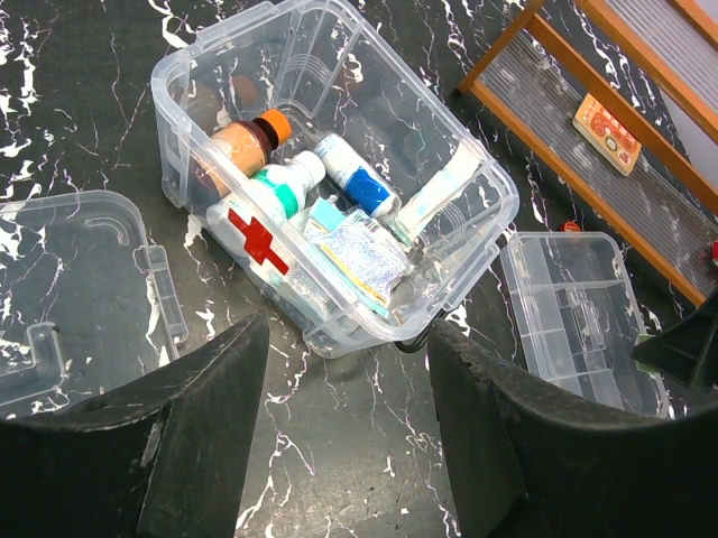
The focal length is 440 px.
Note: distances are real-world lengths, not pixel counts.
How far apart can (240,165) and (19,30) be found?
8.20 inches

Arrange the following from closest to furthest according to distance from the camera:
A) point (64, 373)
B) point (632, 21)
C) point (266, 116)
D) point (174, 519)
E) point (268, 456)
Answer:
point (174, 519), point (64, 373), point (268, 456), point (266, 116), point (632, 21)

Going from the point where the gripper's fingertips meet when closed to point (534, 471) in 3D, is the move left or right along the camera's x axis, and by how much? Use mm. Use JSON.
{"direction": "right", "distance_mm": 28}

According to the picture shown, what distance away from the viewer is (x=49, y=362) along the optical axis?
0.285 metres

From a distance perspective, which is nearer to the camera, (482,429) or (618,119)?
(482,429)

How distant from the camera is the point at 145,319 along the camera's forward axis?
31.4cm

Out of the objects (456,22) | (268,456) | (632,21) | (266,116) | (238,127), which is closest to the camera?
(268,456)

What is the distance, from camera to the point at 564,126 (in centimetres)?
55.9

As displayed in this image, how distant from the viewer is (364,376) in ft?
1.189

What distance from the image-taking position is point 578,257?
0.500 meters

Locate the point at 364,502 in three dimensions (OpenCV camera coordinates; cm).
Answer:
(1.0, 17.5, 33.2)

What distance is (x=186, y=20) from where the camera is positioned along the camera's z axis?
40.4 cm

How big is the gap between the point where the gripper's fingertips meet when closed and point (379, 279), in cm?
19.6

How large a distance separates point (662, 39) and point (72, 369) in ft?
1.834

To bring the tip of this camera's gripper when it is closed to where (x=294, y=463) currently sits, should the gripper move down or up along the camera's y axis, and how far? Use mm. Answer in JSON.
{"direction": "down", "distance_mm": 122}

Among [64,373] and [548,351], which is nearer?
[64,373]

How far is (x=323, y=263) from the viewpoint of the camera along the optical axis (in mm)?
254

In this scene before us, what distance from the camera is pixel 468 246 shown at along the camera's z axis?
0.985 ft

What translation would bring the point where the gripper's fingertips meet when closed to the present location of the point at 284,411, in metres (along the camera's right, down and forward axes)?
(-0.048, 0.086, 0.181)

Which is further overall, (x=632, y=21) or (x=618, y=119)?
(x=618, y=119)

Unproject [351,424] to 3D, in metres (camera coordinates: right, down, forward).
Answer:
(0.001, 0.120, 0.347)

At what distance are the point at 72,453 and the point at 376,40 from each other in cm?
32.6

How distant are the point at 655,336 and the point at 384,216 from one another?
26.7 cm

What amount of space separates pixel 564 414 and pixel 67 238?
341mm

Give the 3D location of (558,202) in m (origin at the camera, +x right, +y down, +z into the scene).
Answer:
(0.244, -0.082, 0.515)

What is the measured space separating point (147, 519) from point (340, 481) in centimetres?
28.8

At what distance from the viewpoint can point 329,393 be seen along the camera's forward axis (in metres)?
0.347
